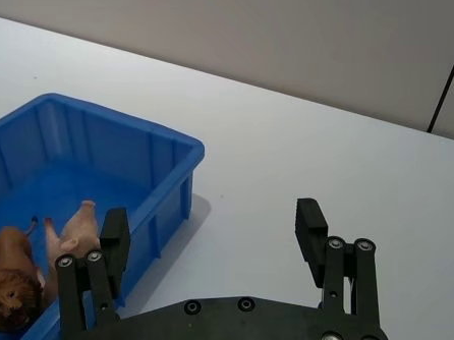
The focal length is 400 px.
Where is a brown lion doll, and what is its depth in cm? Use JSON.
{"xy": [6, 302], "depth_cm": 21.7}
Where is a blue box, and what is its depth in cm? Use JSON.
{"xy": [61, 152], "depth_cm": 41.0}
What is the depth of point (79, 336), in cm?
10.7
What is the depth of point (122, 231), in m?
0.158
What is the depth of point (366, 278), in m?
0.134
